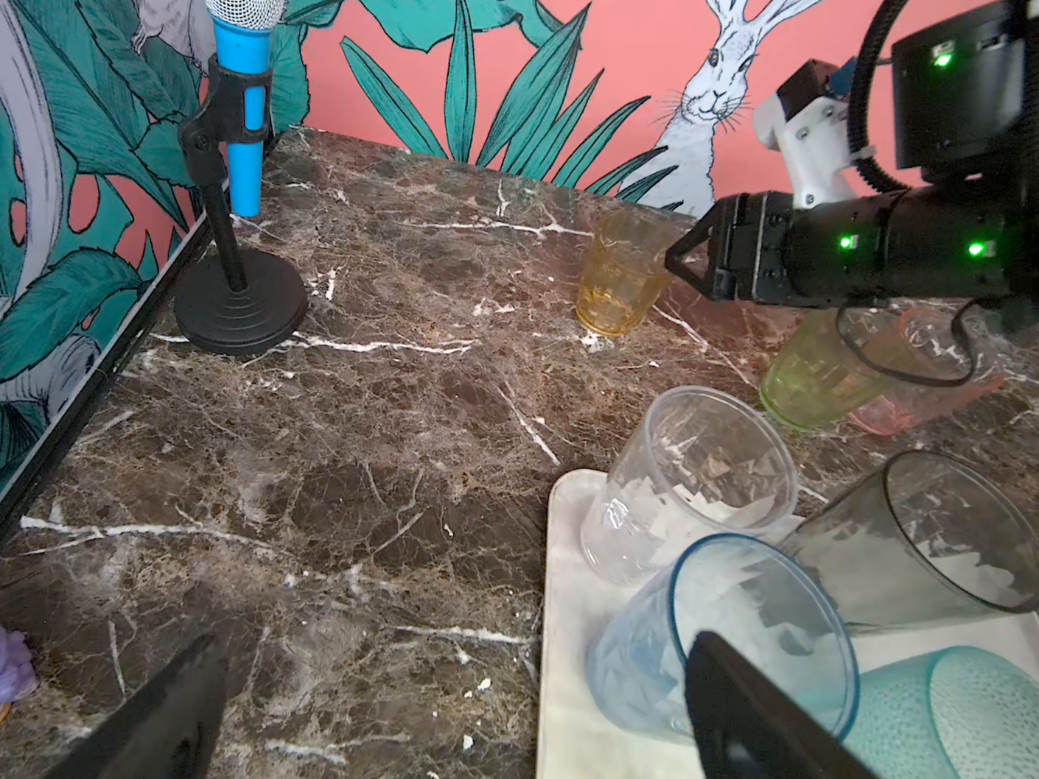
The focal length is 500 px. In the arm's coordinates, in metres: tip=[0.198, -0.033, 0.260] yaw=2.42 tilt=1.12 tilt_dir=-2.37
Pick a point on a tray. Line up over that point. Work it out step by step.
Tray: at (606, 769)
Where the gripper would land: (382, 742)
Gap right in the image: about 0.134 m
Gap up in the image: about -0.013 m
Image right, in the arm's axes = (cos(yaw), sin(yaw)) = (cos(2.42), sin(2.42)) = (-0.751, 0.661)
Image up, in the arm's axes = (-sin(yaw), cos(yaw)) = (-0.661, -0.751)
Move = gap right * image right + gap up * image up = 0.134 * (-0.751, 0.661) + (-0.013) * (-0.661, -0.751) = (-0.092, 0.098) m
Goal = tip + move = (0.198, -0.033) + (-0.092, 0.098) = (0.106, 0.065) m
Distance to move = sqrt((-0.092)^2 + 0.098^2) = 0.134 m
Lined up to begin with (within 0.02 m)? 0.134 >= 0.02, so no
